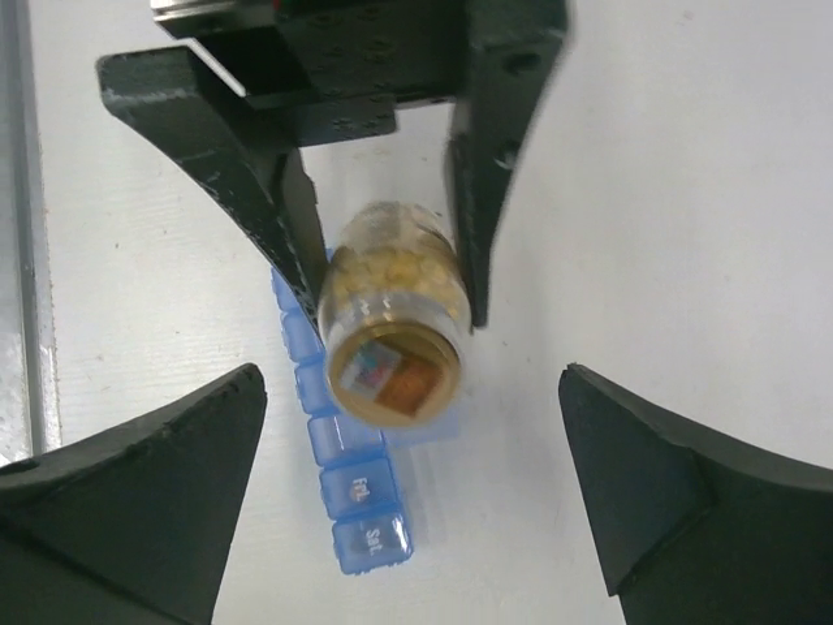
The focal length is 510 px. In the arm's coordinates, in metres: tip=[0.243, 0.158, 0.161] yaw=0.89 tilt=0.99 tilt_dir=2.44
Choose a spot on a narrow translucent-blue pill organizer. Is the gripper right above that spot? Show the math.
Narrow translucent-blue pill organizer: at (362, 495)
Spot straight below the gripper: (413, 376)
Error right in the picture ≈ -0.025 m
Error up in the picture ≈ -0.064 m
Picture right, in the arm's axes = (cos(yaw), sin(yaw)) = (cos(0.89), sin(0.89)) = (0.629, 0.777)
Picture up, in the arm's axes = (-sin(yaw), cos(yaw)) = (-0.777, 0.629)
Move = error right × picture right + error up × picture up = -0.025 × (0.629, 0.777) + (-0.064) × (-0.777, 0.629) = (0.034, -0.060) m
New position = tip + move = (0.243, 0.158) + (0.034, -0.060) = (0.277, 0.098) m
Distance to move = √(0.034² + (-0.060)²) = 0.069 m
Lined up (within 0.02 m)? 0.069 ≥ 0.02, so no
